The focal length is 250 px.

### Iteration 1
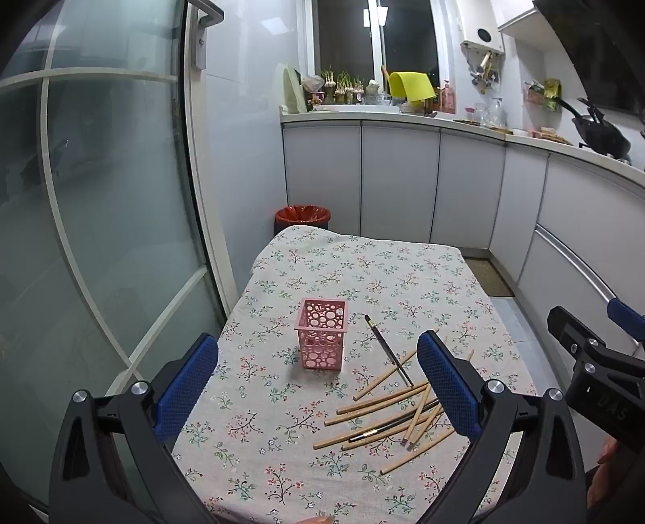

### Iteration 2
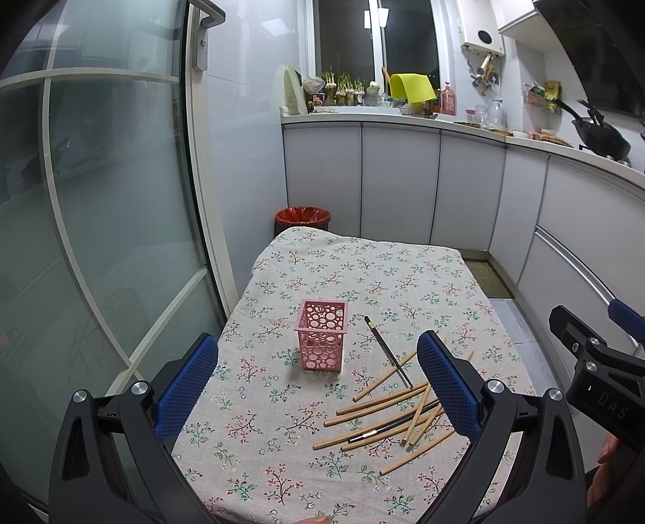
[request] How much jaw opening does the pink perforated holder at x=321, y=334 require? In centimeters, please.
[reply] Probably around 6.7 cm.
